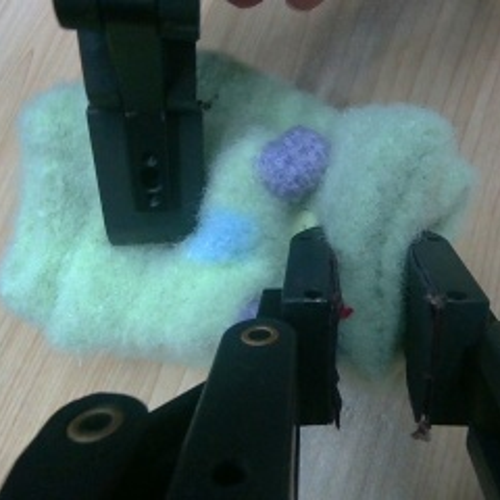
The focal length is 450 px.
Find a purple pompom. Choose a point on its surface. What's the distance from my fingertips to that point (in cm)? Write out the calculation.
Where the fingertips would meet: at (364, 276), depth: about 11.2 cm
Purple pompom: at (294, 161), depth: about 9.9 cm
Forward = object depth - fingertip depth = 9.9 - 11.2 = -1.3 cm
Right of the fingertips: about -1.6 cm
Down from the fingertips: about -2.6 cm
Distance = sqrt(forward^2 + right^2 + down^2) = sqrt((-1.3)^2 + (-1.6)^2 + (-2.6)^2) = 3.3 cm
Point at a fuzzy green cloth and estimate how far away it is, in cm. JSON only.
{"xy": [126, 301], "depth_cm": 10.7}
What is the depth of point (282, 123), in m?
0.117
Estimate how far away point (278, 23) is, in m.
0.176
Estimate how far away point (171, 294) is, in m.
0.105
